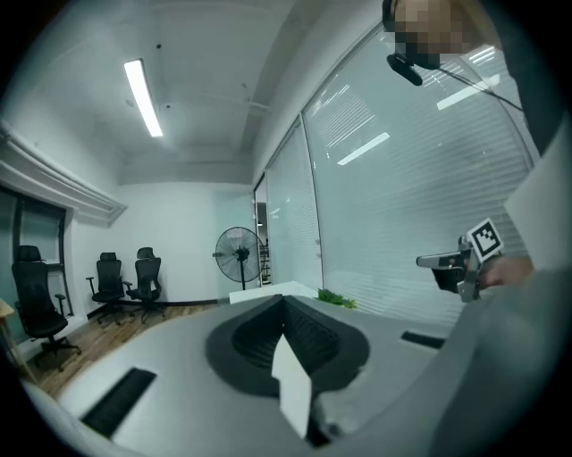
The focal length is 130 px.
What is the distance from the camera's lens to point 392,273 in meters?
0.48

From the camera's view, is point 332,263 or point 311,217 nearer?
point 332,263

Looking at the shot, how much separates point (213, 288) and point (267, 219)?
1740 mm

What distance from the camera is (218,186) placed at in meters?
2.55

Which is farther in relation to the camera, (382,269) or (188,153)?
(188,153)

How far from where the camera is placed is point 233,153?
2.77m

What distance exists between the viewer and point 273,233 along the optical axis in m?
1.77

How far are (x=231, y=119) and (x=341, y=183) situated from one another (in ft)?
8.30

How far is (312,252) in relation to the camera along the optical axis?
1.00 metres

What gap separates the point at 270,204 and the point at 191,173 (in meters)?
1.94

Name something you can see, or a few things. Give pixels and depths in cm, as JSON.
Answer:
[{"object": "fan", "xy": [237, 252], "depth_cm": 177.0}]

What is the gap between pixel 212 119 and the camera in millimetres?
1861

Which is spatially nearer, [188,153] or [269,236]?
[269,236]

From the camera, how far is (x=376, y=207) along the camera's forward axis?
555 millimetres

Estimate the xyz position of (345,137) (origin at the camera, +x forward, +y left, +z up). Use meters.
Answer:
(0.673, -0.354, 0.539)

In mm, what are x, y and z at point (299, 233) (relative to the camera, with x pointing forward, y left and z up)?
(1166, -123, -42)

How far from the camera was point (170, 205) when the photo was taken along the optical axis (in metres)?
2.09

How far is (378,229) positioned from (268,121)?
2.30 metres
